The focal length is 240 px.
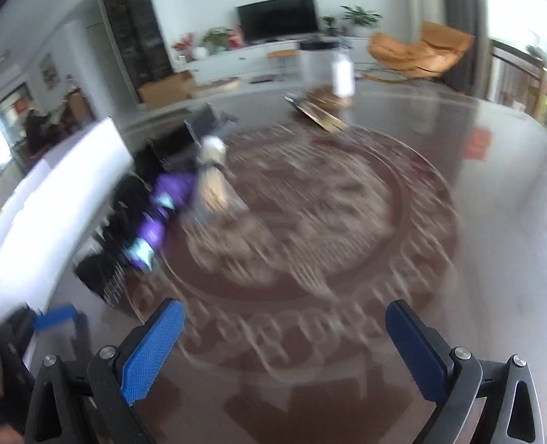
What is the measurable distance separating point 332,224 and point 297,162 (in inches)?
3.91

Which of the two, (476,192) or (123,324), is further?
(476,192)

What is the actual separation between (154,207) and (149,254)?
53mm

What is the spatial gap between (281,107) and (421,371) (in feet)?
1.38

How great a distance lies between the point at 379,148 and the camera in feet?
0.85

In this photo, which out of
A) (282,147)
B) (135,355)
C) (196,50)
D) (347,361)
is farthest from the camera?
(196,50)

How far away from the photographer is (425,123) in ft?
0.95

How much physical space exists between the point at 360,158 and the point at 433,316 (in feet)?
0.60

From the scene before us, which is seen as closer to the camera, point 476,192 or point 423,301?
point 423,301

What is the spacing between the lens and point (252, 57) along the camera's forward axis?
2.23 metres

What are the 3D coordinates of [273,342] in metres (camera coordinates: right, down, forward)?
(0.000, 0.078, 0.142)

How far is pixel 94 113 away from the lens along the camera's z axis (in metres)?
2.62

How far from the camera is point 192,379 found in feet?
0.43

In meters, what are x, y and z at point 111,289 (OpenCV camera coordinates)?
(-0.145, 0.058, 0.173)

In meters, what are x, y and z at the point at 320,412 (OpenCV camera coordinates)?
(0.026, 0.110, 0.106)

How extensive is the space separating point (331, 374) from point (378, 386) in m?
0.03

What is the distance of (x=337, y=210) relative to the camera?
20.7 centimetres

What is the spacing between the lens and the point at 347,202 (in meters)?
0.21

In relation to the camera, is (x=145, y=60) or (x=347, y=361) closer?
(x=347, y=361)

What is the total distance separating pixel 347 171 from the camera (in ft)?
0.79

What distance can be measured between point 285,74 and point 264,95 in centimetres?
234.1

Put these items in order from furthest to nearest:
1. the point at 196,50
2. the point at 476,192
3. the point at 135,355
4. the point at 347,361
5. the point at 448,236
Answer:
1. the point at 196,50
2. the point at 476,192
3. the point at 448,236
4. the point at 347,361
5. the point at 135,355

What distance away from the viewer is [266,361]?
0.439 feet
